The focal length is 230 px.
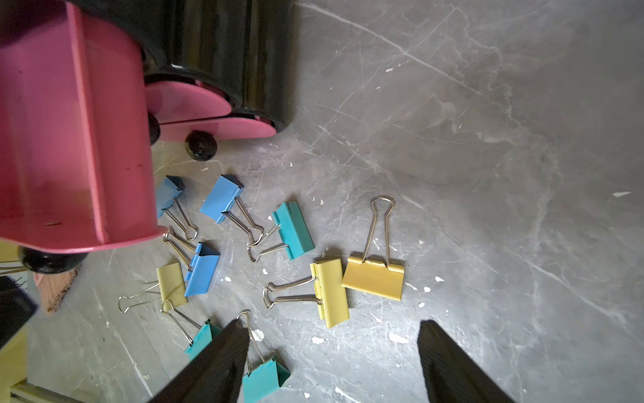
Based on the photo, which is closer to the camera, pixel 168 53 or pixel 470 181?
pixel 168 53

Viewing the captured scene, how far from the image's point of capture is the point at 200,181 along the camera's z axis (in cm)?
29.5

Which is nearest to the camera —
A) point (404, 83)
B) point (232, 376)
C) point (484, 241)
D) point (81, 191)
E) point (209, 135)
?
point (232, 376)

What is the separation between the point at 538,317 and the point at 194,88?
0.292m

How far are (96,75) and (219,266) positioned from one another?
0.712ft

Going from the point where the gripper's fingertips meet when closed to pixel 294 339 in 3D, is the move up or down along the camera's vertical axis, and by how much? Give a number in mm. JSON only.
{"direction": "down", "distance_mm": 85}

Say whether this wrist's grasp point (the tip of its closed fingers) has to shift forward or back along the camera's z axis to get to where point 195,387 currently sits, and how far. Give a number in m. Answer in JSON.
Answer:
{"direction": "back", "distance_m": 0.034}

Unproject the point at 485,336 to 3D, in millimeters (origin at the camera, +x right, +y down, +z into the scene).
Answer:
(124, 98, 178)

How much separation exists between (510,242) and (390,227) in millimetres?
90

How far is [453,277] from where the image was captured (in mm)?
188

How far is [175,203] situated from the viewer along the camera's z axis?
30.9 cm

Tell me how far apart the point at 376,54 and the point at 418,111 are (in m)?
0.068

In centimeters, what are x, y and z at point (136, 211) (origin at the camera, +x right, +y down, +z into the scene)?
(-11.0, 0.5, 12.9)

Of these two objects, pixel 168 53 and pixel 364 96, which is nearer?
pixel 168 53

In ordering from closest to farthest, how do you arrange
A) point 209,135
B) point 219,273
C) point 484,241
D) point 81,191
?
point 81,191 → point 484,241 → point 209,135 → point 219,273

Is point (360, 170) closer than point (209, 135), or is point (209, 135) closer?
point (360, 170)

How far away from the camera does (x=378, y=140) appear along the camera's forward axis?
0.701ft

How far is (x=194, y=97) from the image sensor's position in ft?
0.549

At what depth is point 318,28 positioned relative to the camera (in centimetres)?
24.0

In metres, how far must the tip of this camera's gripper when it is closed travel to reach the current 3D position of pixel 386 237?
0.125

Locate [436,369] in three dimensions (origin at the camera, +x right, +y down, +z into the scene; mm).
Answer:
(38, 54, 79)

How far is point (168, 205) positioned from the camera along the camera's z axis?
0.299 metres

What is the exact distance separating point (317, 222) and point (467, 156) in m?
0.145

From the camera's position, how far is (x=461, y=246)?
0.612ft

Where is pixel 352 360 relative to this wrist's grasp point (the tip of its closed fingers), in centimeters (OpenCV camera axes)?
(2.2, 9.0, 12.1)

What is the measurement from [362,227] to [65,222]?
0.643ft

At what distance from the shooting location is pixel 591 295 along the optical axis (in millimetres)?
157
